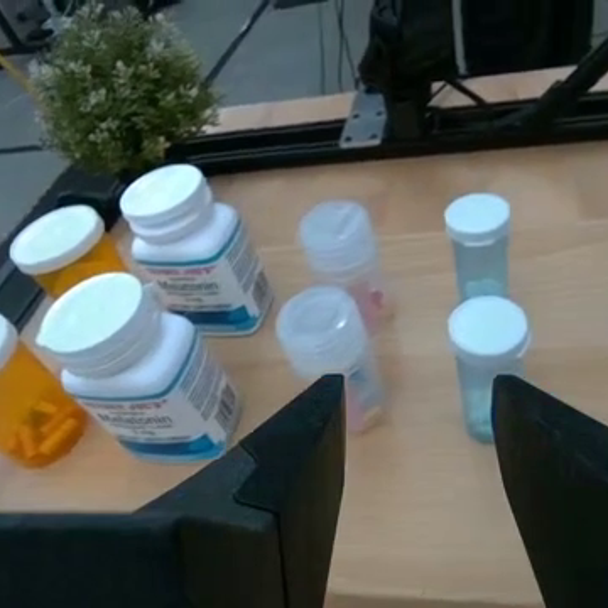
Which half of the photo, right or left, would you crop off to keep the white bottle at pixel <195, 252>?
Right.
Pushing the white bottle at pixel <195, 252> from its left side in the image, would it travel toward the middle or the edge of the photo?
The middle.
